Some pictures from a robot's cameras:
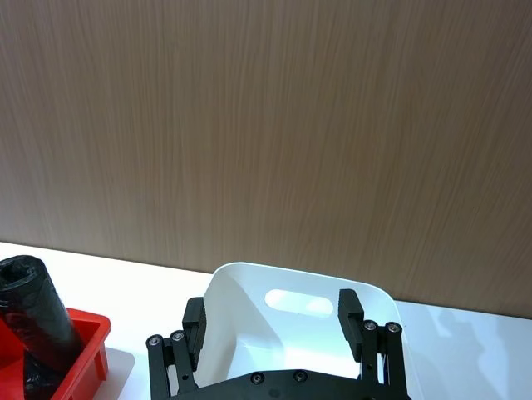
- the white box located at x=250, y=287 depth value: 374 millimetres.
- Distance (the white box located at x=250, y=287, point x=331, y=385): 275 millimetres.
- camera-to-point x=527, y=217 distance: 410 millimetres.
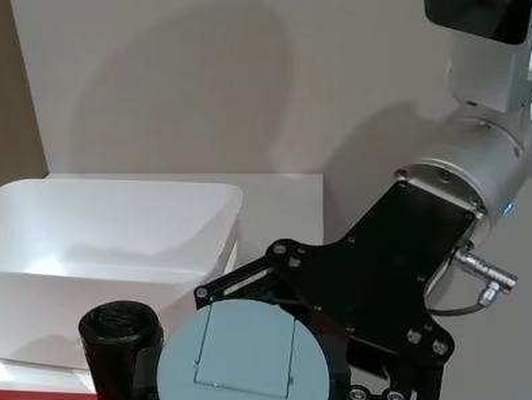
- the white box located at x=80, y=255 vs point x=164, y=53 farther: Point x=164, y=53.
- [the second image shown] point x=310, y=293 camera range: 233 millimetres.
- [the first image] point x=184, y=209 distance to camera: 475 millimetres.
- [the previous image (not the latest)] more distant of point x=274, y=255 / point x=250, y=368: Point x=274, y=255.
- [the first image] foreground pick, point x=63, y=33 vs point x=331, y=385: Point x=331, y=385.
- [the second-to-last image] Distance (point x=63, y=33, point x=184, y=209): 260 millimetres.
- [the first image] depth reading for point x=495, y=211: 413 millimetres.
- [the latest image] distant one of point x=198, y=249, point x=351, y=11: Point x=351, y=11.
